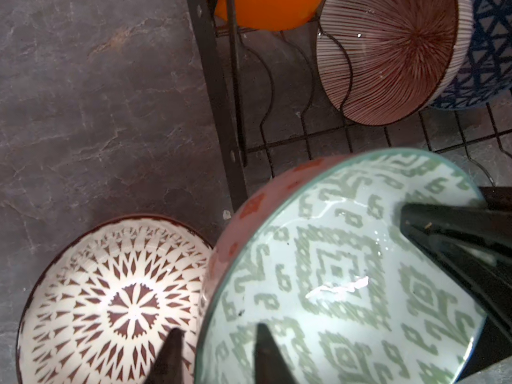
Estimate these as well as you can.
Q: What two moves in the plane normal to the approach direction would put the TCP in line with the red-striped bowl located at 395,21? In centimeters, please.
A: right: 13.9 centimeters, up: 6.9 centimeters
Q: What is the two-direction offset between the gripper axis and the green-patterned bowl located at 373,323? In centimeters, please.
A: right: 7.3 centimeters, down: 4.3 centimeters
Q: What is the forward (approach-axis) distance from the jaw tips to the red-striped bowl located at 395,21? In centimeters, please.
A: roughly 20.5 centimeters
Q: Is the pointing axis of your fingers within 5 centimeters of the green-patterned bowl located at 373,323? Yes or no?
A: no
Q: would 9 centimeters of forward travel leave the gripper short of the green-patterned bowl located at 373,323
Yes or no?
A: no
